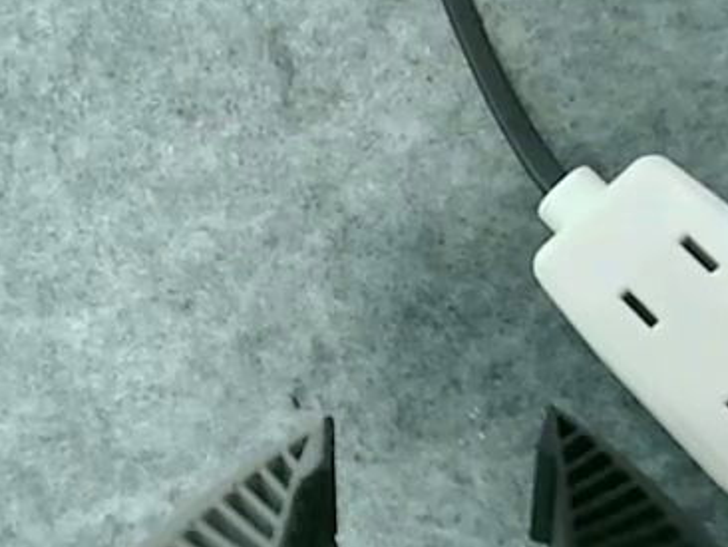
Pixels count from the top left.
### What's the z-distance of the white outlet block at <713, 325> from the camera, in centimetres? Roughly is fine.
The white outlet block at <713, 325> sits about 13 cm away.

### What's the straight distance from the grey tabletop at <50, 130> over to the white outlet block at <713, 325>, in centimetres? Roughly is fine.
My estimate is 13 cm.

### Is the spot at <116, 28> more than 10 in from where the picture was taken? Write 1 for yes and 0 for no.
0

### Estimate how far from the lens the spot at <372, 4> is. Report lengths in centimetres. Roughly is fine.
Roughly 17 cm from the viewpoint.

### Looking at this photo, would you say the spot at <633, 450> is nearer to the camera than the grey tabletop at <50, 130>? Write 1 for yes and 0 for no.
1

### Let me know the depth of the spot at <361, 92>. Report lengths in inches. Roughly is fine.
Somewhere near 7 in.

